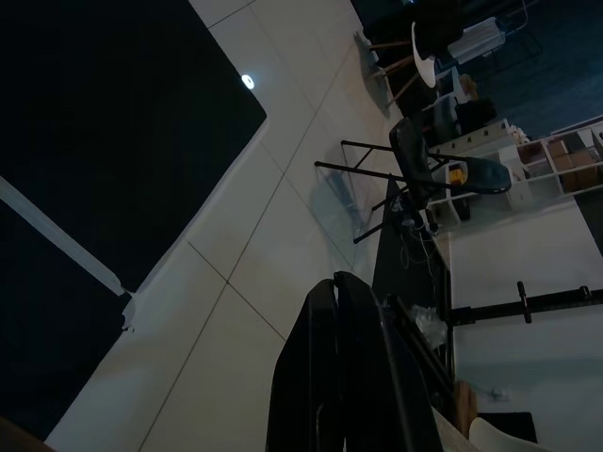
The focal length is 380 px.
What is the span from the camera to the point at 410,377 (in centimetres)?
6.9

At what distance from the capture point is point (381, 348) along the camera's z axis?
73 millimetres

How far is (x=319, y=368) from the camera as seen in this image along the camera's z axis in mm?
71

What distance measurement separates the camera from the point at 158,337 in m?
0.90

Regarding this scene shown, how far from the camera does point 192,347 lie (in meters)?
0.97

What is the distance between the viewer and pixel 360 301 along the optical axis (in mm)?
85

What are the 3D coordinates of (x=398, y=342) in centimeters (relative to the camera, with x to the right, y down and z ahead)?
(1.9, 2.4, 7.6)

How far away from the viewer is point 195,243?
106.9 centimetres

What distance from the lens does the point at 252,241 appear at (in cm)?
128.7

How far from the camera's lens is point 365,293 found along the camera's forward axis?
89mm

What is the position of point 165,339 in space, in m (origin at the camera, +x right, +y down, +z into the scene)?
(-0.328, 0.283, 0.917)
